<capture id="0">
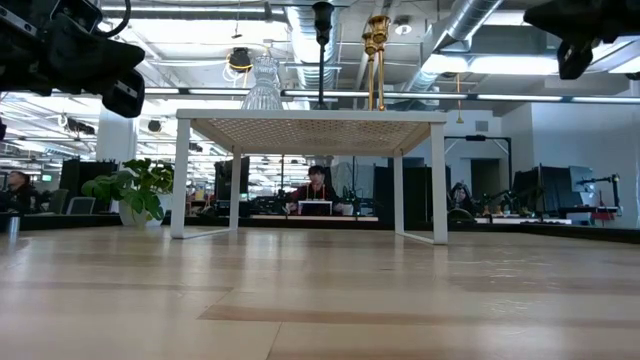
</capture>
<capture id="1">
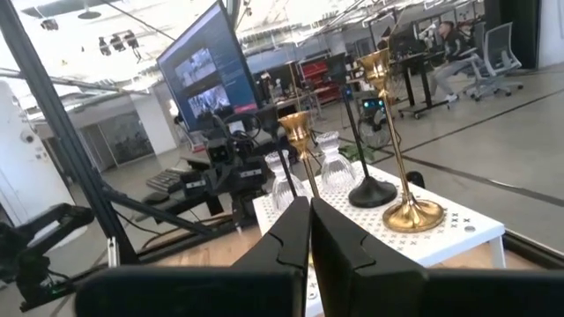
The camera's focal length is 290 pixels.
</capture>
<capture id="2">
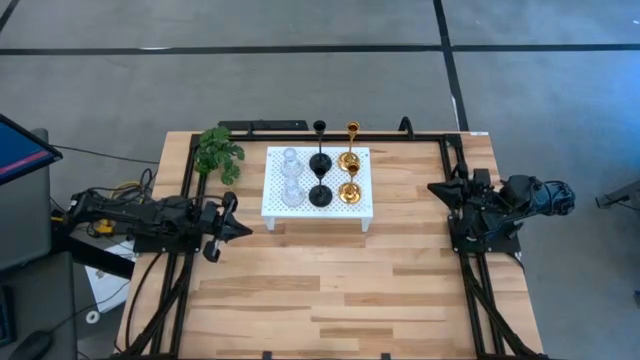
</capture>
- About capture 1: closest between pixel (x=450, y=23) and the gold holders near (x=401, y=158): the gold holders near (x=401, y=158)
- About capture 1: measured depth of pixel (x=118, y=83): 4.14 m
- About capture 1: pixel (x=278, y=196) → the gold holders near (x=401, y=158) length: 0.21 m
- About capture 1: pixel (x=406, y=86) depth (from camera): 5.10 m
